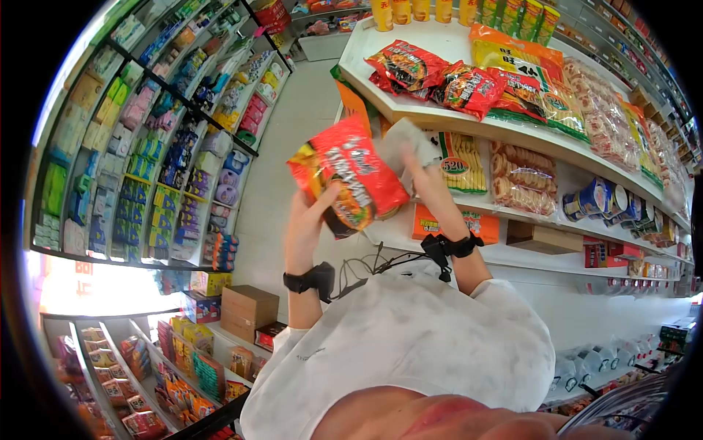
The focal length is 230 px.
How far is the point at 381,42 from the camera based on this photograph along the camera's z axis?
23.75 inches

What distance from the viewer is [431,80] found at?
46.8cm

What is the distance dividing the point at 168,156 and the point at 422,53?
162.4 cm

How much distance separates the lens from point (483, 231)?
0.86m

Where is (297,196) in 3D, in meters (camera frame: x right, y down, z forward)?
(-0.117, -0.048, 0.361)

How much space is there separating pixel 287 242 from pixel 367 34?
2.522 feet

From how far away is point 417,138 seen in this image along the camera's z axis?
34.1 cm

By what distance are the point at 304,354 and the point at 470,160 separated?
75.7 cm

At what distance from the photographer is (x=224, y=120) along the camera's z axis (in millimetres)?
1492

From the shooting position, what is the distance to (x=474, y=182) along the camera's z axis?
27.45 inches

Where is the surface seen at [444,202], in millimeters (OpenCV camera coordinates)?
(123, -36, 341)

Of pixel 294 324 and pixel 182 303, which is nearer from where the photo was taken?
pixel 294 324

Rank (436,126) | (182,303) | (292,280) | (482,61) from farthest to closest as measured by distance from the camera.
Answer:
(182,303)
(436,126)
(482,61)
(292,280)

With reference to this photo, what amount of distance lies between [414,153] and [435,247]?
167mm

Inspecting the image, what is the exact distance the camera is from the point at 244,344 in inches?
52.36

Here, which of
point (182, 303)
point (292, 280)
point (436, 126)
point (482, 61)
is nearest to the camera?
point (292, 280)

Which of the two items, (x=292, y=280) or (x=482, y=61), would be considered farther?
(x=482, y=61)

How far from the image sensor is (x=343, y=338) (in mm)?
301

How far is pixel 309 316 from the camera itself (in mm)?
396

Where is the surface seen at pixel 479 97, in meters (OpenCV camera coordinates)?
(0.260, -0.295, 0.413)

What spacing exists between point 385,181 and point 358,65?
48.0 cm

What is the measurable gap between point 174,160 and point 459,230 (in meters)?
1.69

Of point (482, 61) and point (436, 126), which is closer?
point (482, 61)
